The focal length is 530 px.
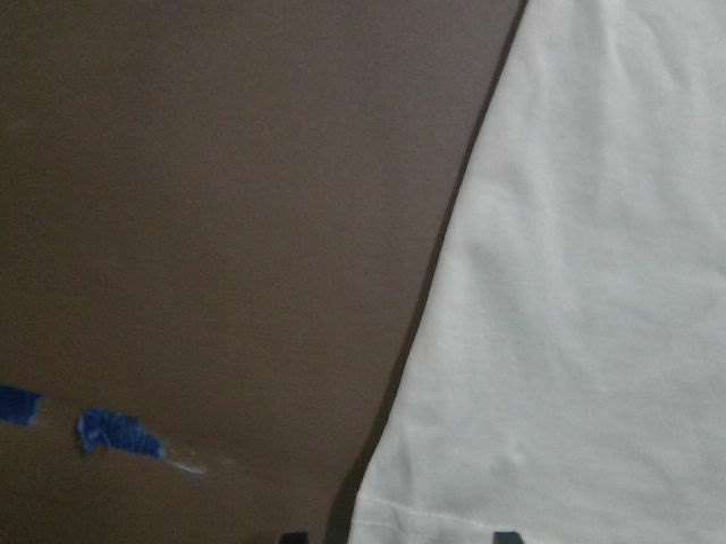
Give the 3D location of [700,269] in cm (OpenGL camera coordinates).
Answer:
(10.8, 0.2, -16.9)

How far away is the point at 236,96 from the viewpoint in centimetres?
15.2

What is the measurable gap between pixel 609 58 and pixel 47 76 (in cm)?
16.6

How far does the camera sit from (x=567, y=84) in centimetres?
16.3

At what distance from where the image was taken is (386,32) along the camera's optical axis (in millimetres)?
155

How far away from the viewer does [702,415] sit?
0.170 m

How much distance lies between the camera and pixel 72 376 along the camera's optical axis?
15.0 centimetres

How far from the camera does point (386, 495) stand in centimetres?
15.9

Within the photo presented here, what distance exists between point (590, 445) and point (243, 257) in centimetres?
12.3

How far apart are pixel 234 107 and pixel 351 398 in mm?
92

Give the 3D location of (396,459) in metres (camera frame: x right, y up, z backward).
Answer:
(0.010, -0.056, -0.159)

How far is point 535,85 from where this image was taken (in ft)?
0.529

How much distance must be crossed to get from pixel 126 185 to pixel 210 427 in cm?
7.4

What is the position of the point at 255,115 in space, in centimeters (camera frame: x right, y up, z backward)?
(-3.1, 4.6, -15.3)

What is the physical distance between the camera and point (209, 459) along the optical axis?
0.155m

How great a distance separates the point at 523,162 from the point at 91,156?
126 millimetres

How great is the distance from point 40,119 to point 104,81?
0.021m

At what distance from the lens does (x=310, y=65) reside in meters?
0.154
